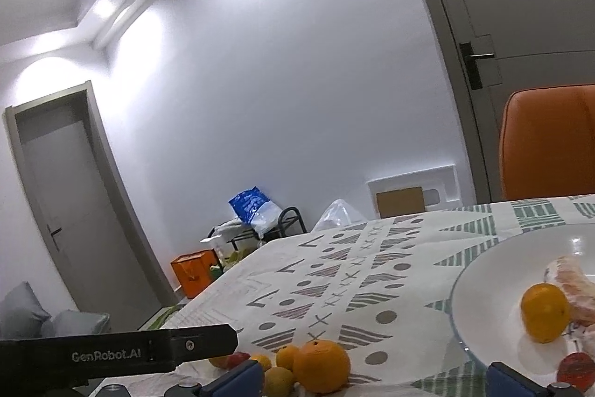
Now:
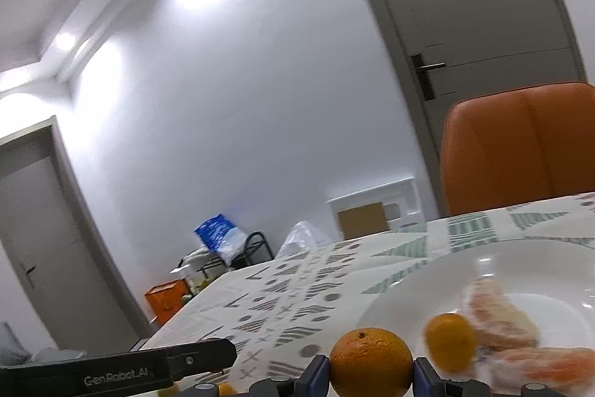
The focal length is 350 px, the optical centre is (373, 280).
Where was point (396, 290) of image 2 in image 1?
[481, 261]
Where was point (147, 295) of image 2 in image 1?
[173, 263]
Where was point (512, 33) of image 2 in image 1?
[560, 31]
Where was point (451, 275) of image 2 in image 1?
[533, 251]
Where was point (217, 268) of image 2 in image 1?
[248, 241]
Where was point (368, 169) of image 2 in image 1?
[410, 153]
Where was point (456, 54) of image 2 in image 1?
[504, 46]
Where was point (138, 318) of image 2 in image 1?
[162, 285]
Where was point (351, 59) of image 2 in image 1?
[399, 42]
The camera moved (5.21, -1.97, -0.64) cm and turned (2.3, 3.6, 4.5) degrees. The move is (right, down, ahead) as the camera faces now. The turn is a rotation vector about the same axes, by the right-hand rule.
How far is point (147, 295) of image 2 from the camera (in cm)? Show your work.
Same point in image 1: (173, 263)
Lens distortion: too large to triangulate
Estimated depth ~ 225.4 cm
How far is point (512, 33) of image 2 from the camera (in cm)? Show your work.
Same point in image 1: (560, 31)
Lens distortion: too large to triangulate
Estimated depth ~ 117.4 cm
